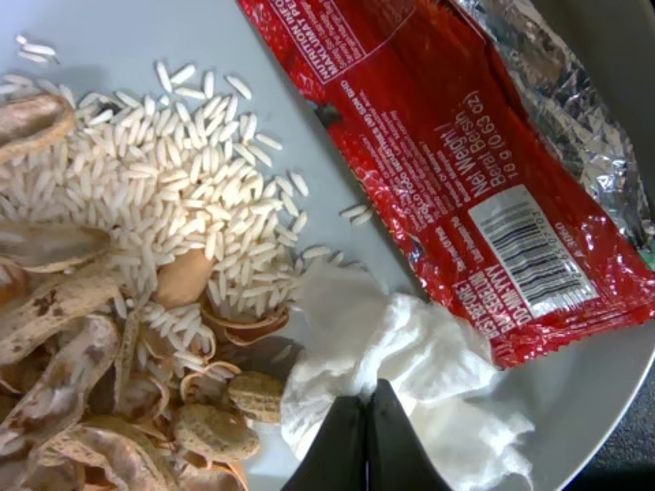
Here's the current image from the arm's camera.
the crumpled white tissue at (441, 358) depth value:
0.106 m
the red snack wrapper at (481, 177) distance to camera:
0.100 m
distance from camera to the pale grey plate at (590, 396):
0.113 m
the beige food scraps at (98, 273) distance from viewpoint:
0.103 m
